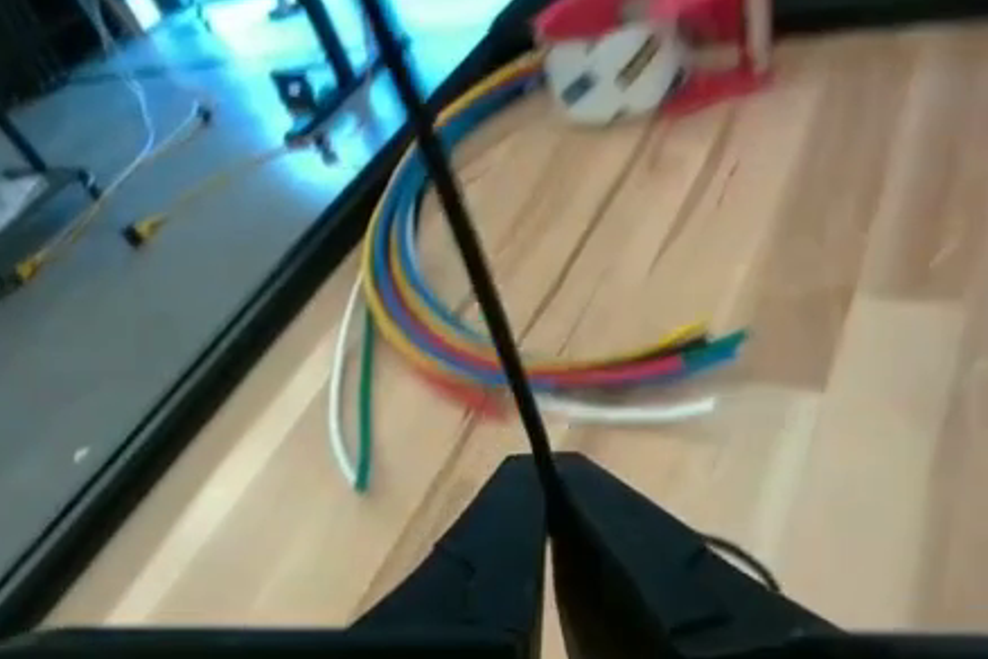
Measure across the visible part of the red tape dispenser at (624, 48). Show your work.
Actual size: about 12.5 cm
Edges: (543, 58), (769, 31)
Size in pixels = sqrt((769 - 543)^2 + (58 - 31)^2) = 228 px
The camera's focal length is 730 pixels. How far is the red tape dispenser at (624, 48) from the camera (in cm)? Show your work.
Depth = focal length * actual size / size in pixels = 730 * 12.5 / 228 = 40.0 cm
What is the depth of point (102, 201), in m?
2.89
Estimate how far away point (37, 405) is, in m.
2.01
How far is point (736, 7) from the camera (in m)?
0.40
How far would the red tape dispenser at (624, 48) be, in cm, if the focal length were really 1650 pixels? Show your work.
Depth = focal length * actual size / size in pixels = 1650 * 12.5 / 228 = 90.5 cm
